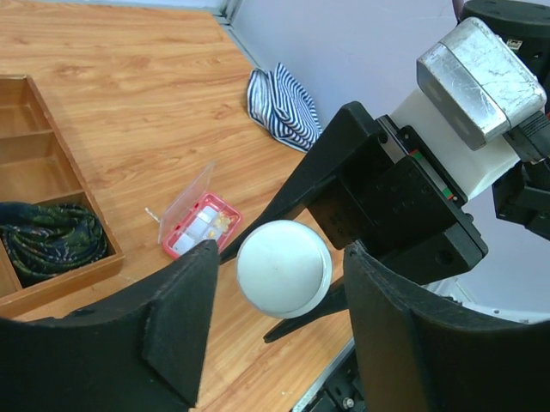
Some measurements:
Prompt: Say the depth of the spot at (x=258, y=373). Roughly is fine.
Response: 40 cm.

Prompt: I wonder if the spot at (x=372, y=199) is further away from the camera than the spot at (x=47, y=198).
Response: No.

Prompt: Find the distance between the spot at (x=258, y=373) and the spot at (x=70, y=55). Roughly is fine.
Response: 53 cm.

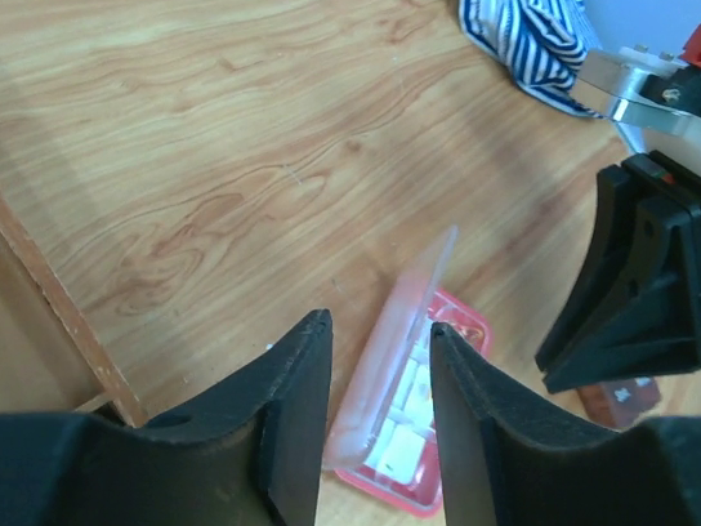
Prompt: Say the depth of the spot at (x=402, y=400). Roughly is fine.
Response: 27 cm.

Prompt: I wonder if the spot at (x=316, y=108) is further away from the camera than the spot at (x=499, y=414).
Response: Yes.

Prompt: Find the distance between the spot at (x=499, y=414) and the spot at (x=458, y=255). Roughly is fine.
Response: 25 cm.

